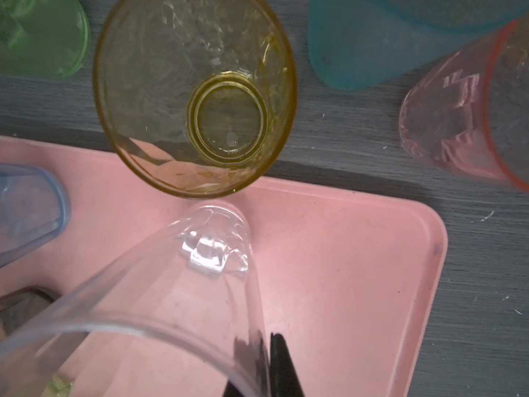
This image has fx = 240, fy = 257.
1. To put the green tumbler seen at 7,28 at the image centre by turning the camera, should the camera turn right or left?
left
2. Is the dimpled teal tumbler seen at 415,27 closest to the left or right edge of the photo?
right
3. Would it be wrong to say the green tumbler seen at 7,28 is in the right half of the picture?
yes
